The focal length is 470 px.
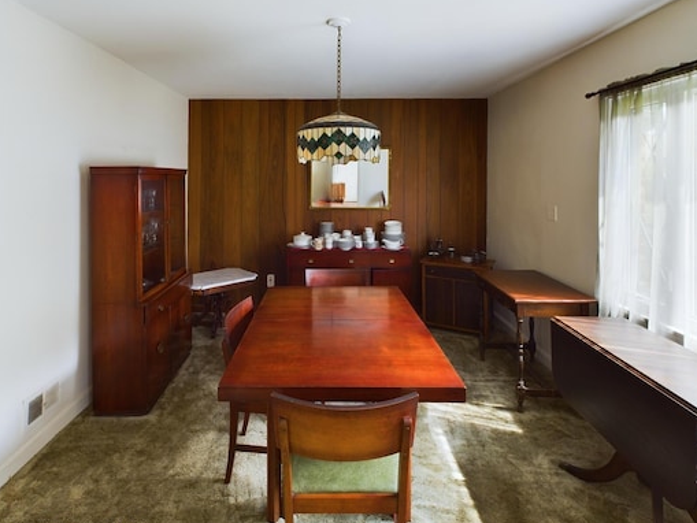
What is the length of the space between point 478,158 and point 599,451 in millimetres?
3295

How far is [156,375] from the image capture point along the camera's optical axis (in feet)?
9.77

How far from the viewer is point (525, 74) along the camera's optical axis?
13.0ft

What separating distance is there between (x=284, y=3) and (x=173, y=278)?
205 centimetres

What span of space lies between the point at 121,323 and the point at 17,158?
1079mm

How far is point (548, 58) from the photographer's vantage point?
11.4 ft

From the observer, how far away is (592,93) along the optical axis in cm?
298

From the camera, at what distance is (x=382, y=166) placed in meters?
5.02

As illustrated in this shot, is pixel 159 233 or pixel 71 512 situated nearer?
pixel 71 512

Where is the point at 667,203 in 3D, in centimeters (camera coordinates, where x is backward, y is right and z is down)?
(-239, 156, -29)

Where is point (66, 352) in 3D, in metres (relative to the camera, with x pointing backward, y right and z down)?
(-2.68, -1.68, 0.54)

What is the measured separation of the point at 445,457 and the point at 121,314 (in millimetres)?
2031

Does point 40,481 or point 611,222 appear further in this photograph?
point 611,222

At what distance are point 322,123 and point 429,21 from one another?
0.89 m

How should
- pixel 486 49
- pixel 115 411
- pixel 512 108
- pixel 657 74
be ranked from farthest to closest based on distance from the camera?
pixel 512 108 > pixel 486 49 > pixel 115 411 > pixel 657 74

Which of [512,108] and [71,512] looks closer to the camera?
[71,512]

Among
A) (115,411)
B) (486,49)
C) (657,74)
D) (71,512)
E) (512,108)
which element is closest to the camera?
(71,512)

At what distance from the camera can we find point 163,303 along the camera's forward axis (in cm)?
309

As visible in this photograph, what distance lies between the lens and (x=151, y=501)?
2008mm

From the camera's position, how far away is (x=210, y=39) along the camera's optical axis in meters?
2.93

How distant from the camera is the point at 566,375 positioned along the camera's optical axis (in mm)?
2402

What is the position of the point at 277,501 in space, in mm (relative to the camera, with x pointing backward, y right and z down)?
(-1846, -287, 957)

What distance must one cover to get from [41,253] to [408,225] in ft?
11.6
